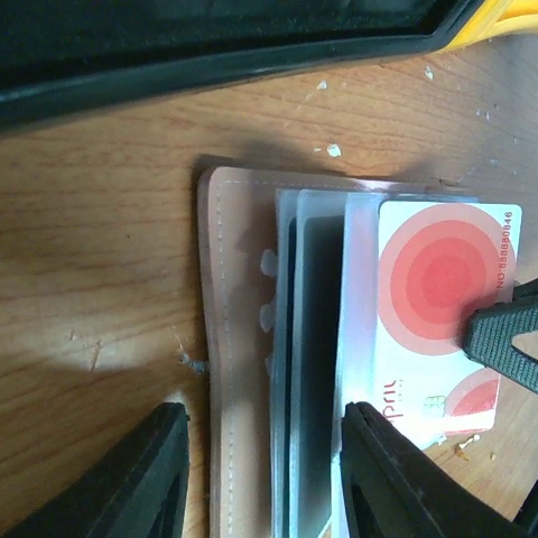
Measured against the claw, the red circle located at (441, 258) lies right.
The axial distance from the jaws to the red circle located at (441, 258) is 5.7 centimetres.
